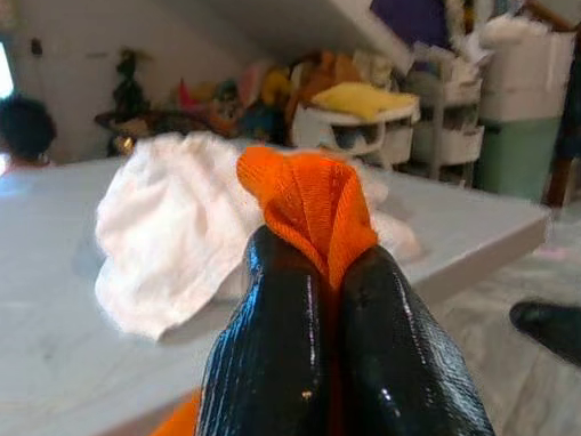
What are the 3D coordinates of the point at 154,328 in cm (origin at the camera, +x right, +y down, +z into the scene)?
(-10.3, 8.3, 34.5)

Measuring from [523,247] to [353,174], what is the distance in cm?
53.3

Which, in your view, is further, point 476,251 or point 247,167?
point 476,251

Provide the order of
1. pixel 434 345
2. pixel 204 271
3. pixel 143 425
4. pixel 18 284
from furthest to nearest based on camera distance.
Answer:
pixel 18 284 > pixel 204 271 > pixel 143 425 > pixel 434 345

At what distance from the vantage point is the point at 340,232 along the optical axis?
0.080m

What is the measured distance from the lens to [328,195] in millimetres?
83

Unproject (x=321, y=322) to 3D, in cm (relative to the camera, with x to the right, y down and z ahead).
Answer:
(0.4, 1.5, 6.7)

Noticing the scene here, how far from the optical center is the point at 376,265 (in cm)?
7.7

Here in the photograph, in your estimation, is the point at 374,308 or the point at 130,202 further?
the point at 130,202

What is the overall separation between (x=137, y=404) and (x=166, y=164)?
8.16 inches

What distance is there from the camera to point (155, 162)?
0.418 m

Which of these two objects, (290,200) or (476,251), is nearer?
(290,200)

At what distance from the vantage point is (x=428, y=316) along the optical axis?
68 mm

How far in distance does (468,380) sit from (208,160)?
39.7cm

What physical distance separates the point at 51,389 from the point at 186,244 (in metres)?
0.136

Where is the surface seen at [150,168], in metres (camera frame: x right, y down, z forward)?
(-0.127, -0.045, 0.416)

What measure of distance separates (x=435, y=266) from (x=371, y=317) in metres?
0.408

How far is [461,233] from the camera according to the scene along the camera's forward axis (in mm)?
518

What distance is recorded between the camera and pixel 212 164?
16.96 inches

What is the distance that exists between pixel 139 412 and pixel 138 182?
0.205 meters

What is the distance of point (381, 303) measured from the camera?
0.222 ft

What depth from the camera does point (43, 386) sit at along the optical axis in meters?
0.309

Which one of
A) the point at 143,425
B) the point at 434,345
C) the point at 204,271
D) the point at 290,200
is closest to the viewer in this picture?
the point at 434,345
